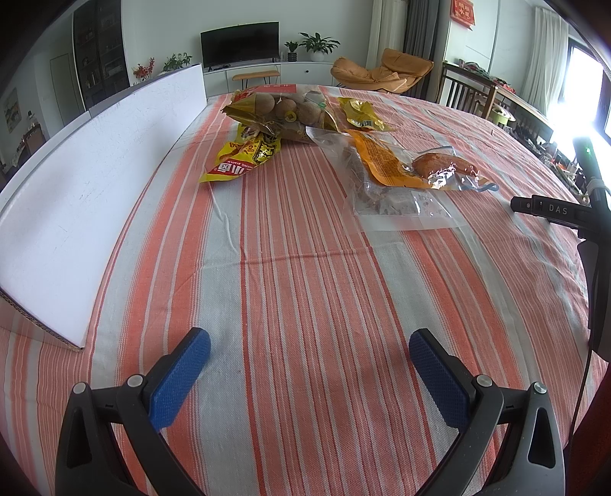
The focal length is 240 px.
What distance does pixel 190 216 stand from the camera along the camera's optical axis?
0.164m

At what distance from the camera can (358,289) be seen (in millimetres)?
130

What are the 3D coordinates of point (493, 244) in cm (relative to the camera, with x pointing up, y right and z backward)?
(1.5, 15.9, -15.7)

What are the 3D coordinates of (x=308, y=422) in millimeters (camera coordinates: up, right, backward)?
(-71, 0, -87)

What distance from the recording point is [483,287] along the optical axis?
131 millimetres

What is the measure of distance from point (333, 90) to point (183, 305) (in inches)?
20.10

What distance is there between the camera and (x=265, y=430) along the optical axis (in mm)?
84

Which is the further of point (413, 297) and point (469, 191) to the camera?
point (469, 191)

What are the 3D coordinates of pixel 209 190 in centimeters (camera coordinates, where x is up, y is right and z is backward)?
(6.1, -8.5, -18.3)

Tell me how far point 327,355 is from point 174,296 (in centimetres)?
9.3

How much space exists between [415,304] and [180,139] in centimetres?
34.1

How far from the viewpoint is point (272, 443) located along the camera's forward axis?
0.080 m

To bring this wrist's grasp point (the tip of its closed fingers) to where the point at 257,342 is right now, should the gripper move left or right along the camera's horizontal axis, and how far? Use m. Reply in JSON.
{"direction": "left", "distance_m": 0.025}

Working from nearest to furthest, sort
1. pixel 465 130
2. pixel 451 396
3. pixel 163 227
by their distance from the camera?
pixel 451 396, pixel 163 227, pixel 465 130

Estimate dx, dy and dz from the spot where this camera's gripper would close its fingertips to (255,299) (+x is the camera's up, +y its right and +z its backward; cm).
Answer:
(1.5, -2.8, 0.6)

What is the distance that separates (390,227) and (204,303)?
13.2cm

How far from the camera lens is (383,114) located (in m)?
0.331

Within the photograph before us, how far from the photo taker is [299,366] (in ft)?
0.340

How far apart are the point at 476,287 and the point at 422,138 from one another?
251mm

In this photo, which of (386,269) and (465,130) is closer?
(386,269)

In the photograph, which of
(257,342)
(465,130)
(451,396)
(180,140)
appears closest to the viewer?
(451,396)

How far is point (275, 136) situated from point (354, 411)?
0.795ft

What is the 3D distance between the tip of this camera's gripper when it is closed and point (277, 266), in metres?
0.038

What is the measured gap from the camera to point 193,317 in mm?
116

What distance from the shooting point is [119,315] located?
0.111 m

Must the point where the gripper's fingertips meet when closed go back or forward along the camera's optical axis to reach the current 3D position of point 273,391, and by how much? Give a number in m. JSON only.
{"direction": "back", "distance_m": 0.035}

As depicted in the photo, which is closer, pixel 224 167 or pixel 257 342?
pixel 257 342
